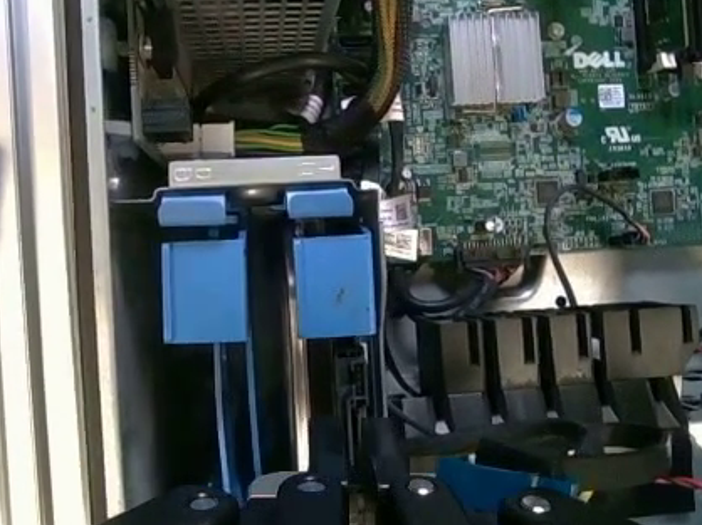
<question>Am I right that the point at column 380, row 411 is closer to the camera than the point at column 461, row 321, or not?</question>
<answer>Yes</answer>
<question>please estimate depth for the point at column 110, row 374
Use a full sentence.</question>
<answer>The distance from the camera to the point at column 110, row 374 comes out to 15.2 cm.</answer>
<question>Camera distance of the point at column 188, row 4? Use a full sentence.</question>
<answer>Relative to the camera, the point at column 188, row 4 sits at a depth of 19.2 cm.</answer>
